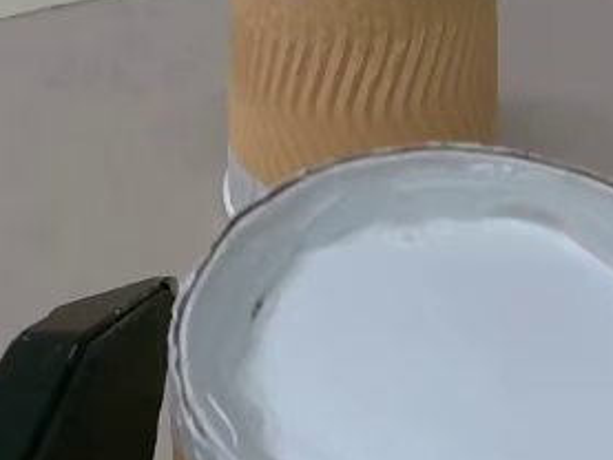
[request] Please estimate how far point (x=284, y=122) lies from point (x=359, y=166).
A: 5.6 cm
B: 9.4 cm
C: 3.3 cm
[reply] B
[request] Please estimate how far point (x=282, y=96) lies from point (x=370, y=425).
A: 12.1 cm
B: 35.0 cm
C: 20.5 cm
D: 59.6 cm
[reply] A
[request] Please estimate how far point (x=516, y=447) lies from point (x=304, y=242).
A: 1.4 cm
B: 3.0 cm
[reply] B
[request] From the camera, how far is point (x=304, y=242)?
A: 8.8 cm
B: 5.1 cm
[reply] A
